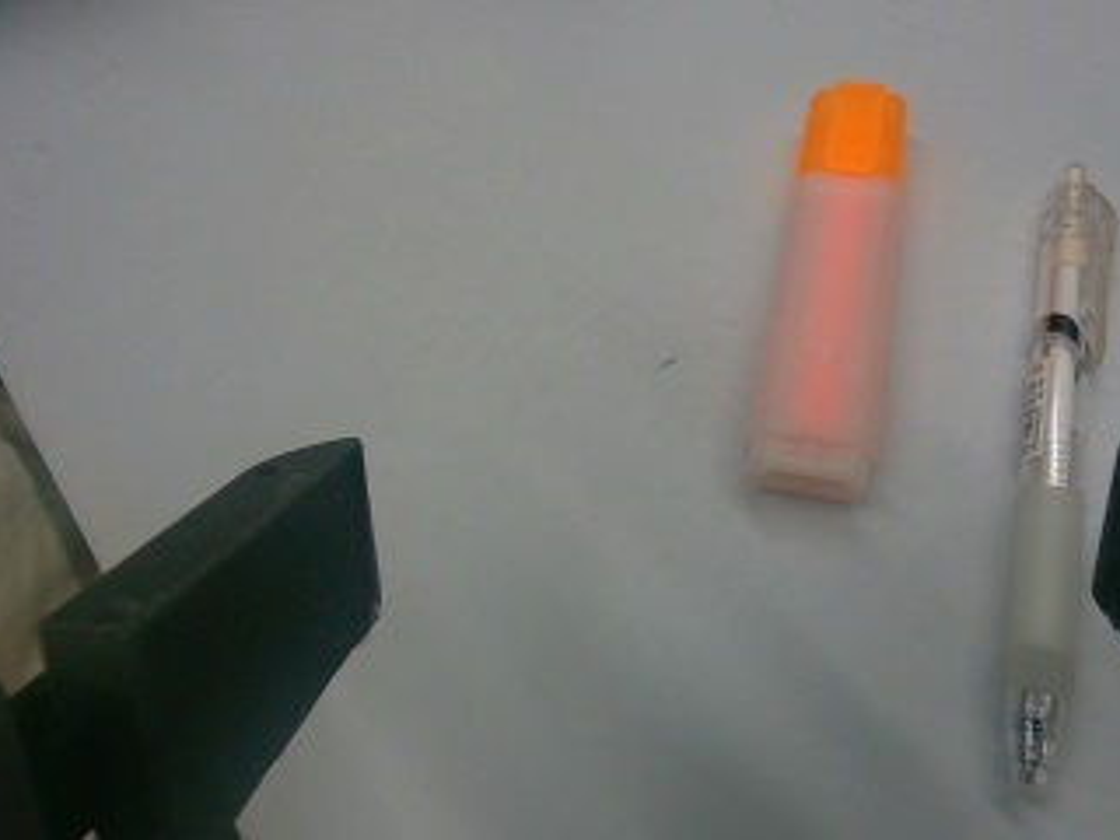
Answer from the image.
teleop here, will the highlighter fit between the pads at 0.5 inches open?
No

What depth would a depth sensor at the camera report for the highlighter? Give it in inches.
Roughly 6.2 inches

